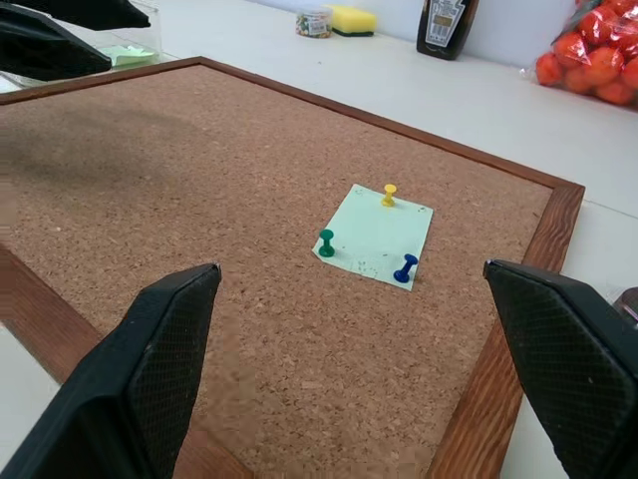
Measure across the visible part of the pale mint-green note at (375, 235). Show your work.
Actual size ≈ 4.9 cm
Edge pixels: (330, 221), (422, 250)
Size in the image = √((422 - 330)² + (250 - 221)²) = 96 px
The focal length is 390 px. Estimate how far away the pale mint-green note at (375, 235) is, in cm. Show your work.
Depth = focal length · actual size / size in the image = 390 · 4.9 / 96 = 19.9 cm
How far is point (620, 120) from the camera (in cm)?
45.0
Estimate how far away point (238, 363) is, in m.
0.137
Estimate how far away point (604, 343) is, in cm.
6.2
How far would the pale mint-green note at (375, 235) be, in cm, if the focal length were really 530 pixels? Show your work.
Depth = focal length · actual size / size in the image = 530 · 4.9 / 96 = 27.1 cm
